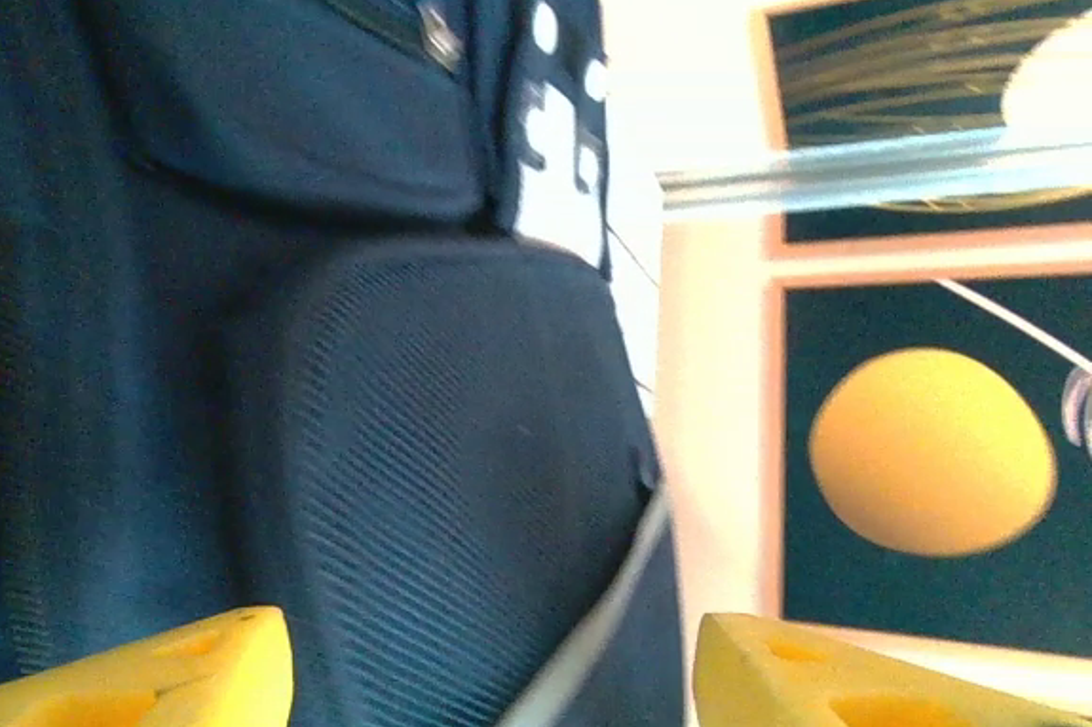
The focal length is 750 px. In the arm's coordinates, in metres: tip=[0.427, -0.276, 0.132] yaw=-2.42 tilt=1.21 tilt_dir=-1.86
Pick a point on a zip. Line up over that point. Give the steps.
Zip: at (422, 33)
Where the gripper would land: (156, 600)
Offset right in the picture: about 0.065 m
Offset up in the picture: about 0.120 m
Picture right, in the arm's axes = (cos(yaw), sin(yaw)) = (cos(-2.42), sin(-2.42)) = (-0.751, -0.661)
Picture up, in the arm's axes = (-sin(yaw), cos(yaw)) = (0.661, -0.751)
Move = offset right * picture right + offset up * picture up = 0.065 * (-0.751, -0.661) + 0.120 * (0.661, -0.751) = (0.031, -0.133) m
New position = tip + move = (0.427, -0.276) + (0.031, -0.133) = (0.458, -0.409) m
Distance to move = sqrt(0.031^2 + (-0.133)^2) = 0.137 m
Already lined up (within 0.02 m)? 0.137 >= 0.02, so no
